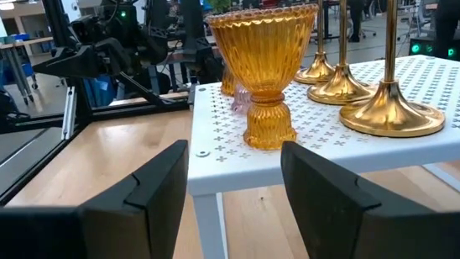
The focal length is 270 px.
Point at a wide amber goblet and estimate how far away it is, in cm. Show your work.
Position in the image: (262, 36)
Endpoints: (262, 10), (274, 148)
Size in the image = sqrt((274 - 262)**2 + (148 - 10)**2) = 139 px
Physical size ~ 8.9 cm
Depth = focal length * physical size / size in the image = 270 * 8.9 / 139 = 17.3 cm
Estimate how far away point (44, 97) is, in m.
4.469
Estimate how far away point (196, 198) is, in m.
0.172
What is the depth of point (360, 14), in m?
5.084
